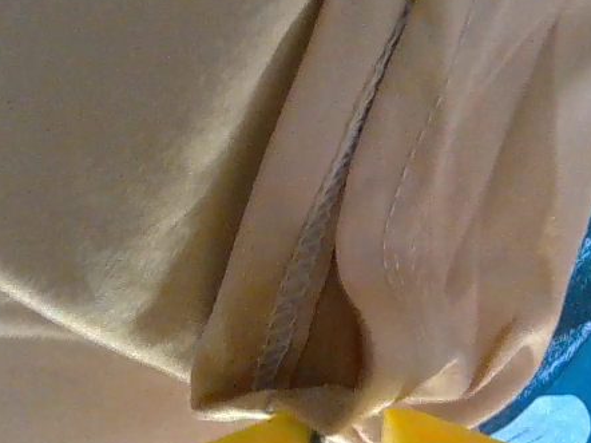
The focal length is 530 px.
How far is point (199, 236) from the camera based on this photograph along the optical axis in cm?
8.4

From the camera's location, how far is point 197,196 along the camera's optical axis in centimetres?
8.1

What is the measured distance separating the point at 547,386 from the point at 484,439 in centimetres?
7.9

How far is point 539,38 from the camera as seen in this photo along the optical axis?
86 millimetres

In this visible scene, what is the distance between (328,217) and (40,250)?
1.67 inches

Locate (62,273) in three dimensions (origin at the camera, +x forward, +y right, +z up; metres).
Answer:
(0.081, -0.035, -0.008)

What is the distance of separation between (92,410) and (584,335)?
0.119 m

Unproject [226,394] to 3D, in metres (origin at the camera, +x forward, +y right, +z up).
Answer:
(0.090, -0.012, -0.029)

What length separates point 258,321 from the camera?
0.087 metres

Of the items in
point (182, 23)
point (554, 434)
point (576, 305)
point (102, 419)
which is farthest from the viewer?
point (554, 434)

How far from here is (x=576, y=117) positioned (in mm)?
91

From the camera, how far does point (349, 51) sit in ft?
0.252

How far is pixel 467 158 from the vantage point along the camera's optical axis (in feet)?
0.298

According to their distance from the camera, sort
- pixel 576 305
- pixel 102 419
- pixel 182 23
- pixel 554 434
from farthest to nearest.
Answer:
pixel 554 434, pixel 576 305, pixel 102 419, pixel 182 23

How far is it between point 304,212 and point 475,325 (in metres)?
0.044

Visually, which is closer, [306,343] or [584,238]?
[306,343]

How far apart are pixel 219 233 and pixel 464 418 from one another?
0.069 m

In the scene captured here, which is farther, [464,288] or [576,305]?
[576,305]

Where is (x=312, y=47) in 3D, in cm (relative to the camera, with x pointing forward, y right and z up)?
(7.6, 0.3, 2.5)

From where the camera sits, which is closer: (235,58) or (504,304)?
(235,58)

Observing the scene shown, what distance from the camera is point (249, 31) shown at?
73 millimetres

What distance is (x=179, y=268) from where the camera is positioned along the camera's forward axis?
0.085 metres

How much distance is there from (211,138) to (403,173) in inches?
1.21
